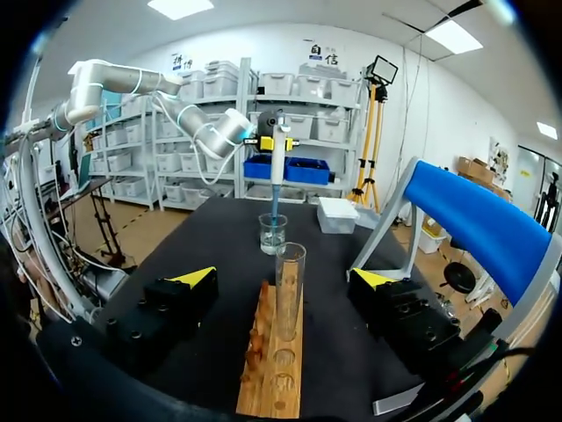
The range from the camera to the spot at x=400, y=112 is 1.90 metres.
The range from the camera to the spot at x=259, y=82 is 1.86 metres.
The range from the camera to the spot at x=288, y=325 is 0.15 metres.
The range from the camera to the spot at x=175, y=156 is 1.87 metres.
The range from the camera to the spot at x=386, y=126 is 2.00 metres.
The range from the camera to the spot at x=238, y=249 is 0.44 metres.
